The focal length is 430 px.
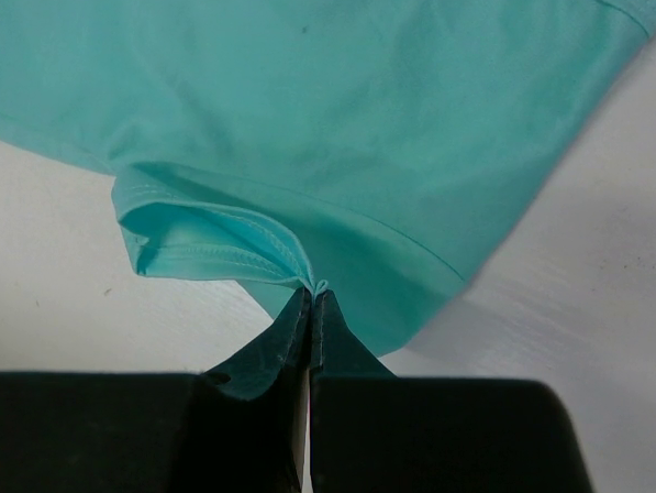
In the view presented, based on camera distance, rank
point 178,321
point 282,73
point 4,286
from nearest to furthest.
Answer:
point 282,73, point 178,321, point 4,286

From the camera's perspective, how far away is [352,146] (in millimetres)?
214

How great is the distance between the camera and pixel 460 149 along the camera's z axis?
0.656 ft

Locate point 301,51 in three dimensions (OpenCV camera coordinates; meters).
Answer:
(-0.013, -0.095, 0.210)

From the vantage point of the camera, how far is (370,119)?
208 mm

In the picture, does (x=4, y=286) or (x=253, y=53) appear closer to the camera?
(x=253, y=53)

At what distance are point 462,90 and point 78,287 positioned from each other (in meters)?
0.251

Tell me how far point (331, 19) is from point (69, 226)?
198 millimetres

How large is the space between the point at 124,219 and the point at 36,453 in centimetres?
23.3

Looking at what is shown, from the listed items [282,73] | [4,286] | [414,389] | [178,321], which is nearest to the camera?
[414,389]

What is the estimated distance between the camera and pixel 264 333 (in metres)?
0.102

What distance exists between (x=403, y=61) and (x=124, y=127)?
15.8 centimetres

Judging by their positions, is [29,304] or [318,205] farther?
[29,304]

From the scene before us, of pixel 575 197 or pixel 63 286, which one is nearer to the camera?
pixel 575 197

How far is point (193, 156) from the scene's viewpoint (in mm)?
238

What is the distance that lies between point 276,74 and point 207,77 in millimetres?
40

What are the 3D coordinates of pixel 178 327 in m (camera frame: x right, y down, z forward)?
(-0.088, 0.048, 0.255)

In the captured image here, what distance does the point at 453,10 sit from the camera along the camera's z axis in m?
0.188

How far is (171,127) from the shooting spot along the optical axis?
0.775ft

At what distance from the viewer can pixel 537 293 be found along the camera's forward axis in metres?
0.199

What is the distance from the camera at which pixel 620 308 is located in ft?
0.625

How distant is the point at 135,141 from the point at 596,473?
0.294m

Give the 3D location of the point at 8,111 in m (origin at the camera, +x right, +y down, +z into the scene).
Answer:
(-0.198, -0.083, 0.265)
